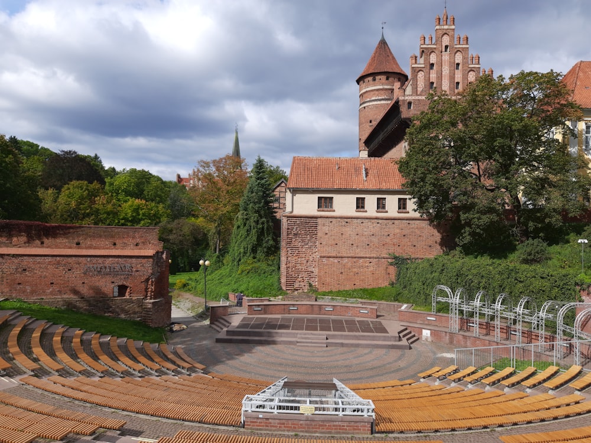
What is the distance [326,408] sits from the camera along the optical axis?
755cm

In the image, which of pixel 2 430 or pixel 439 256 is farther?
pixel 439 256

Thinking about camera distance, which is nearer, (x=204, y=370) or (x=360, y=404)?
(x=360, y=404)

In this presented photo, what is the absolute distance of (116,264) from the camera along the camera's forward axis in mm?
18078

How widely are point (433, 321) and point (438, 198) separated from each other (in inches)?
308

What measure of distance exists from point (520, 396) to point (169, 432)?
340 inches

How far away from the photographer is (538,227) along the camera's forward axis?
20797 millimetres

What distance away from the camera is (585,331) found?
1429cm

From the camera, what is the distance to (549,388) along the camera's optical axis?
10.3m

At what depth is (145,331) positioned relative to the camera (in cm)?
1705

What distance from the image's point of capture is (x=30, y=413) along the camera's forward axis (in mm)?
6402

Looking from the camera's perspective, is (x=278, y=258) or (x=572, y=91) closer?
(x=572, y=91)

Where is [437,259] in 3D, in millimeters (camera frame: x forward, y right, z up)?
(22328, 8672, -2290)

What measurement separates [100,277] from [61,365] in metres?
8.49

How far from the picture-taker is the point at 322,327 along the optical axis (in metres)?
18.3

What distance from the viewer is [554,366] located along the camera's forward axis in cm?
1172

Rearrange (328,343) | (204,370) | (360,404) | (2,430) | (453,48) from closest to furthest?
(2,430) < (360,404) < (204,370) < (328,343) < (453,48)

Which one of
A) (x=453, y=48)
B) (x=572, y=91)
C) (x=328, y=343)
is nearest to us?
(x=328, y=343)

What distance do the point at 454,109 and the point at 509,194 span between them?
5701 mm

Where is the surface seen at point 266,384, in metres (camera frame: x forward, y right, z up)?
(11.20, -0.90, -4.98)

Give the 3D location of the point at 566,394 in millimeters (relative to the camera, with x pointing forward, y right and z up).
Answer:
(10000, 7404, -4740)

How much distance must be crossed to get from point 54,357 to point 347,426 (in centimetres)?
916

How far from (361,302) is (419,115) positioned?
40.1 feet
